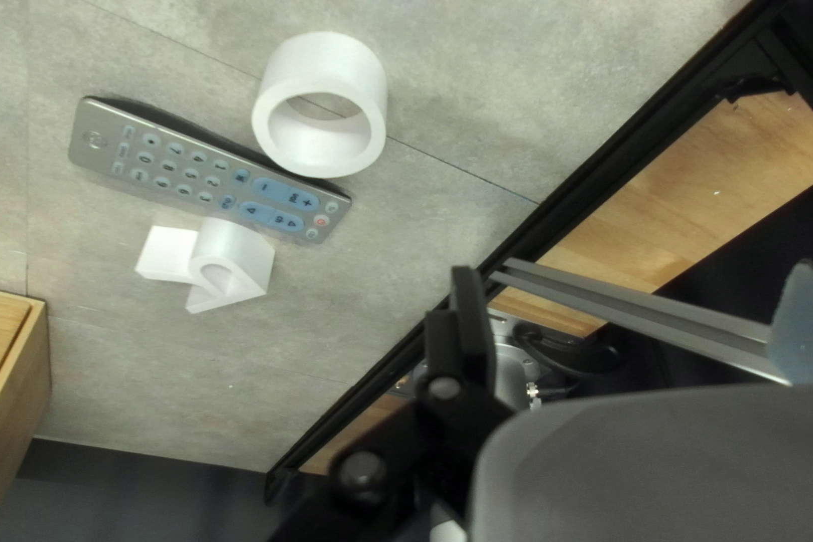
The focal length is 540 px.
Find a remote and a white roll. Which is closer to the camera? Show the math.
Remote: at (136, 143), depth ≈ 28.9 cm
White roll: at (323, 62), depth ≈ 25.4 cm
Depths: 25.4 < 28.9
Closer to the camera: white roll
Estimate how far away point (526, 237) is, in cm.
37.6
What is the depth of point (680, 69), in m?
0.29
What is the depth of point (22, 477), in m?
0.74
